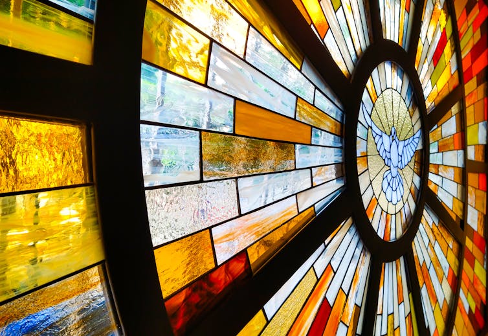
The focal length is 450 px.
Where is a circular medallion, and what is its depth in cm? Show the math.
Position in the image: (389, 151)
Opposite edges: (388, 61), (390, 240)
Size in pixels = √((390 − 388)² + (240 − 61)²) = 179 px
Actual size ≈ 51.8 cm
Depth = focal length × actual size / size in pixels = 450 × 51.8 / 179 = 130.2 cm
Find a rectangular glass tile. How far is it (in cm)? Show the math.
Position in the image: (193, 210)
Opposite edges: (149, 220), (236, 195)
Size in pixels = √((236 − 149)² + (220 − 195)²) = 91 px
Actual size ≈ 14.5 cm
Depth = focal length × actual size / size in pixels = 450 × 14.5 / 91 = 71.7 cm
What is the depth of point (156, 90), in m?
0.674
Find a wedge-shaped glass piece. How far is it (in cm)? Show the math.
Position in the image: (182, 102)
Opposite edges: (140, 87), (233, 120)
Size in pixels = √((233 − 140)² + (120 − 87)²) = 99 px
Actual size ≈ 15.3 cm
Depth = focal length × actual size / size in pixels = 450 × 15.3 / 99 = 69.5 cm
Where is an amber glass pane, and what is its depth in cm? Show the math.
Position in the image: (243, 156)
Opposite edges: (202, 155), (294, 157)
Size in pixels = √((294 − 202)² + (157 − 155)²) = 92 px
Actual size ≈ 16.4 cm
Depth = focal length × actual size / size in pixels = 450 × 16.4 / 92 = 80.2 cm
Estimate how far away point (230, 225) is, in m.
0.787
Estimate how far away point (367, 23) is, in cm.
118.4
